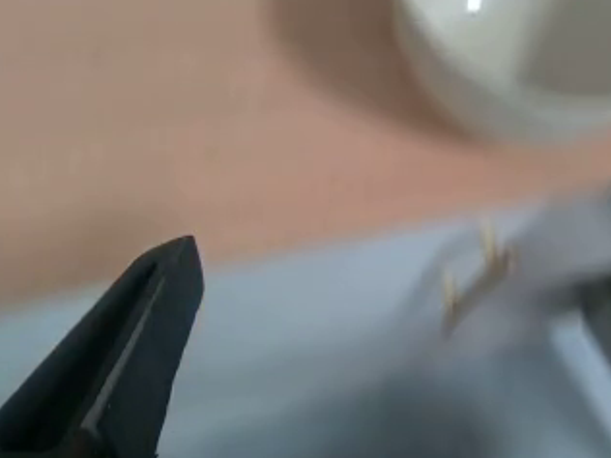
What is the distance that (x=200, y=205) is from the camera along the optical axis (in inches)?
10.92

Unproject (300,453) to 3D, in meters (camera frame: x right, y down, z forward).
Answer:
(-0.007, 0.356, 0.981)

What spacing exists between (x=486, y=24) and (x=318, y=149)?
0.449 ft

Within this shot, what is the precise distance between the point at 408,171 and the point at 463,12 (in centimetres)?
11.3

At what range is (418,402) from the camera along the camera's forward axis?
1037 millimetres

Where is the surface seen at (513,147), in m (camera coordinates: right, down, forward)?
(0.106, -0.041, 0.314)

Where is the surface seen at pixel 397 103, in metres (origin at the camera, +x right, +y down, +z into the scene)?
(0.046, -0.061, 0.313)

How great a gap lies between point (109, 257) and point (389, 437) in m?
0.844

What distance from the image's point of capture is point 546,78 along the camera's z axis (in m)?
0.341

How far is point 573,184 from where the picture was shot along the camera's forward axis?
311 millimetres

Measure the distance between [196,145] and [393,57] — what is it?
11.1cm

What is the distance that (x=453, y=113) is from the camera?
300 mm

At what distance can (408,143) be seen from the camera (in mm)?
306

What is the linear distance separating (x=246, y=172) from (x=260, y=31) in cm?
7.4

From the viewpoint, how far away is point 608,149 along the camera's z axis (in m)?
0.324

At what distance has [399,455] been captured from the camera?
100.0cm

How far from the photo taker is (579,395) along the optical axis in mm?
1082

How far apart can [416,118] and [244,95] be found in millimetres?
83
